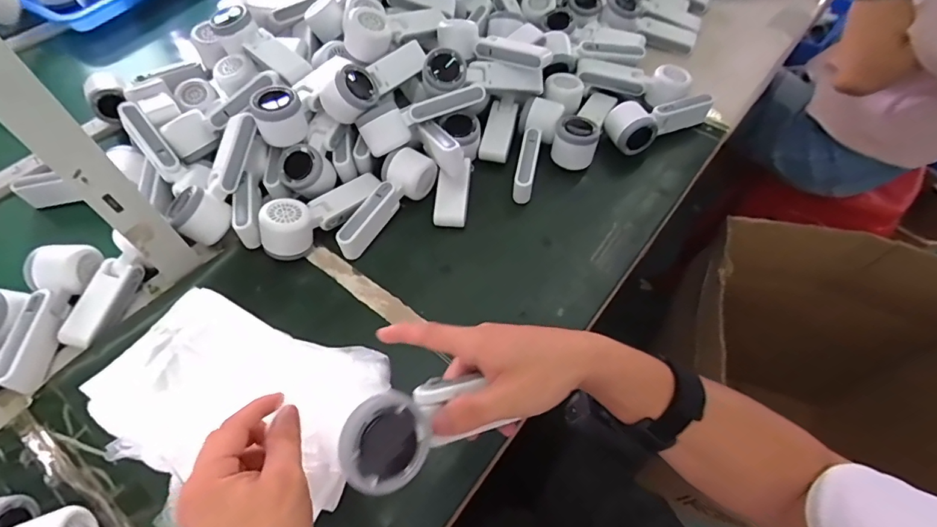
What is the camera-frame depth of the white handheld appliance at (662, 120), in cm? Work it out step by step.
Edges: (612, 142), (710, 96)
Real span parallel to the image plane: about 15.8 cm
Apparent span = sqrt((710 - 612)^2 + (142 - 96)^2) = 108 px
Focal length: about 470 px
Distance = focal length * real span / apparent span = 470 * 15.8 / 108 = 68.8 cm
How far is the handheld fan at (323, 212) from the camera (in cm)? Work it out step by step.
Edges: (257, 216), (380, 182)
Real span parallel to the image plane: about 15.9 cm
Apparent span = sqrt((380 - 257)^2 + (216 - 182)^2) = 128 px
Distance = focal length * real span / apparent span = 470 * 15.9 / 128 = 58.4 cm
